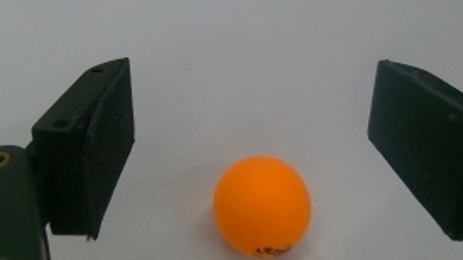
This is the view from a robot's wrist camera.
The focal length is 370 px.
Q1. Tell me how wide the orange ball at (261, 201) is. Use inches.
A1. The span of the orange ball at (261, 201) from edge to edge is 1.5 inches.

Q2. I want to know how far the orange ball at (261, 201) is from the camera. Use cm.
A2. From the viewpoint of this photo, the orange ball at (261, 201) is 13.8 centimetres away.

